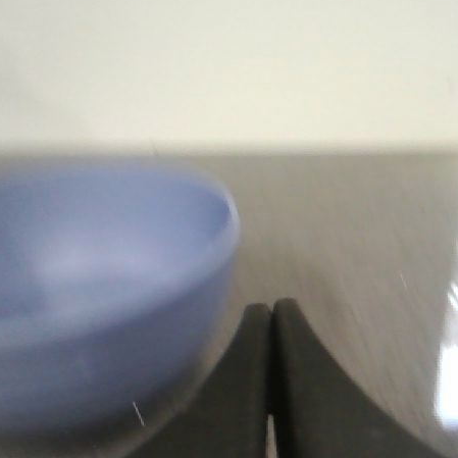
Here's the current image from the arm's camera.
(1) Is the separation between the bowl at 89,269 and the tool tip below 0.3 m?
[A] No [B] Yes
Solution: B
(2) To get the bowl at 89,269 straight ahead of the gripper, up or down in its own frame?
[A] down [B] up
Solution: A
